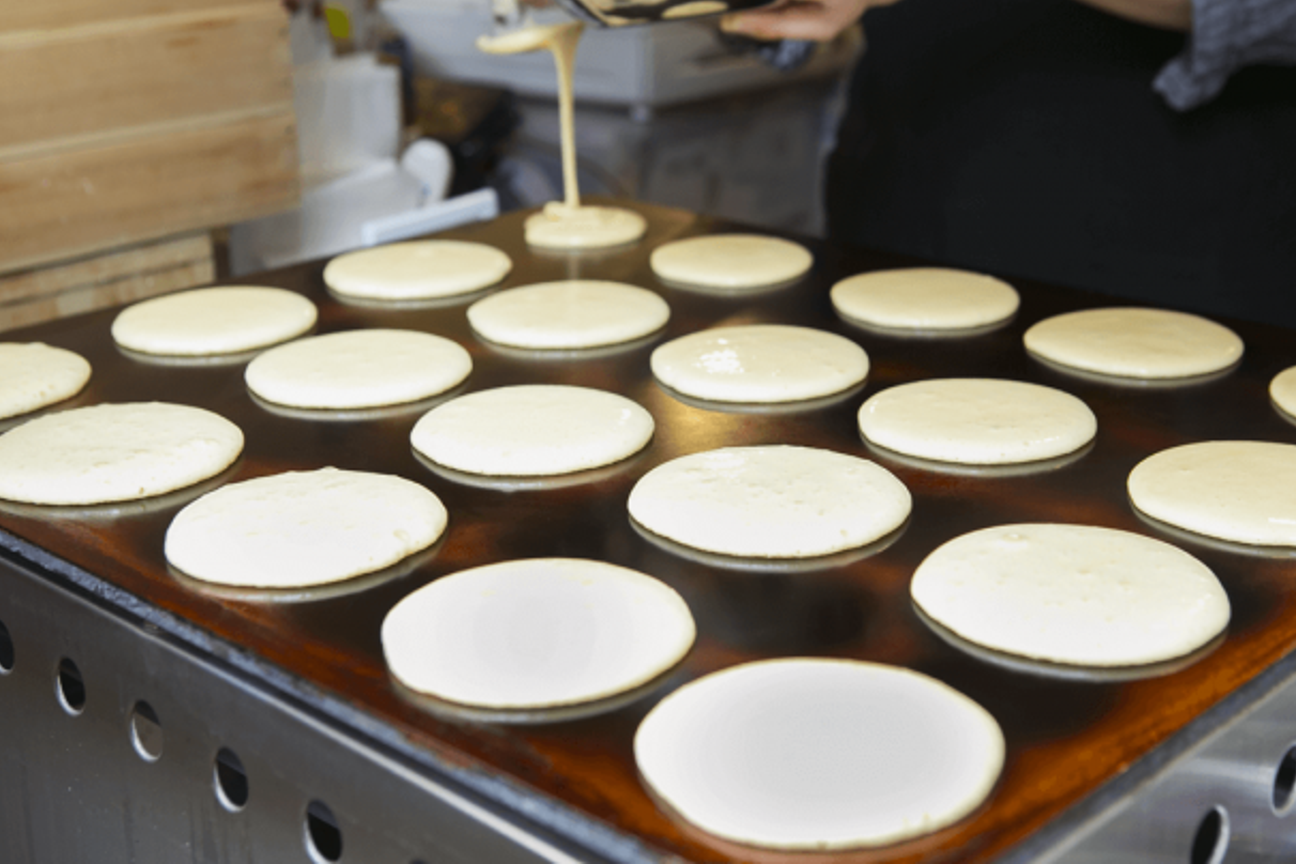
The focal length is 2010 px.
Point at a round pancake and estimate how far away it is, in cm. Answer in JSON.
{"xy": [820, 753], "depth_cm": 55.4}
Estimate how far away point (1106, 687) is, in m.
0.579
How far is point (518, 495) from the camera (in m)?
0.674
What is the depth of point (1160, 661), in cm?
58.5
